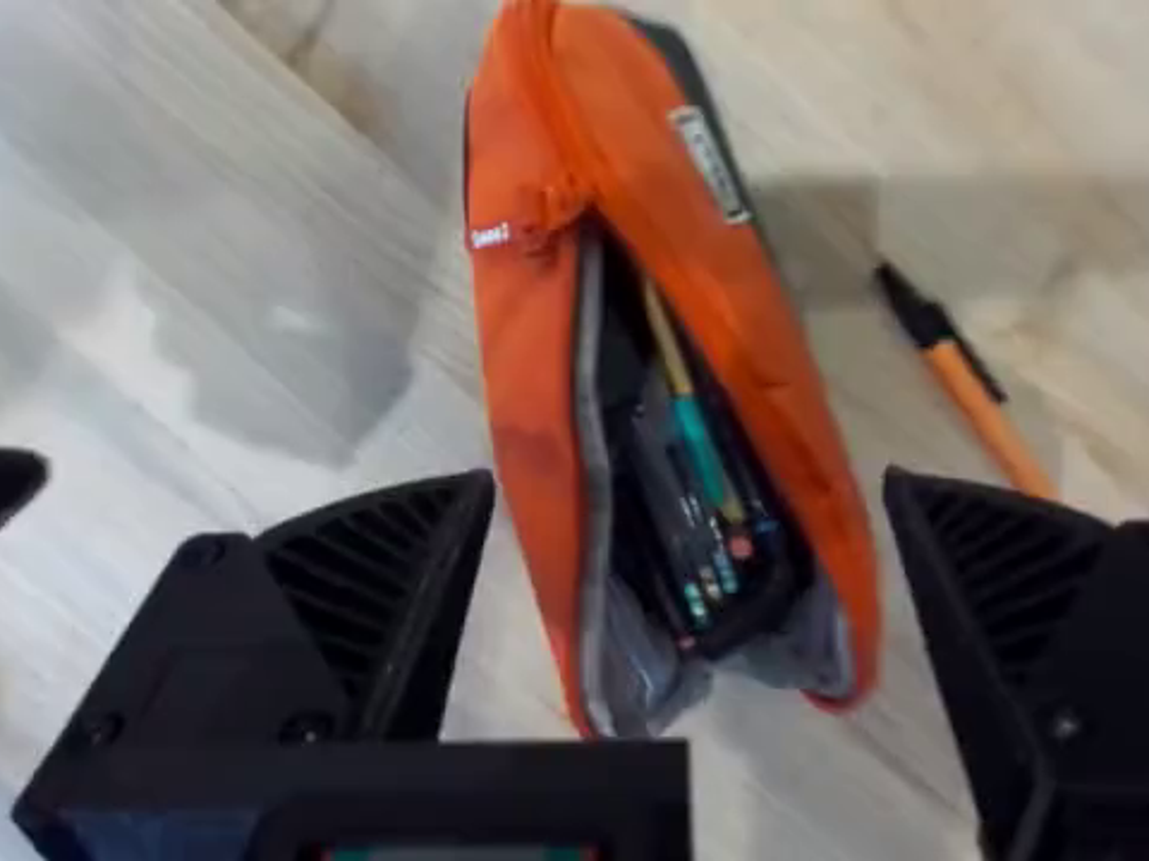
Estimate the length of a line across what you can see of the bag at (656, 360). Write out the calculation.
Actual span ≈ 9.5 cm
Endpoints: (489, 410), (795, 319)
Span in the image = √((795 - 489)² + (410 - 319)²) = 319 px
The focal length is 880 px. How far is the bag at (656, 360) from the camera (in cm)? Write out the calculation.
Distance = focal length · actual span / span in the image = 880 · 9.5 / 319 = 26.2 cm
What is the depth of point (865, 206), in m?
0.300
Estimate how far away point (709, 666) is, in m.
0.293
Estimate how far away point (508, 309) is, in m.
0.251
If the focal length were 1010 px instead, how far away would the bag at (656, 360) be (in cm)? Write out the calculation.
Distance = focal length · actual span / span in the image = 1010 · 9.5 / 319 = 30.1 cm
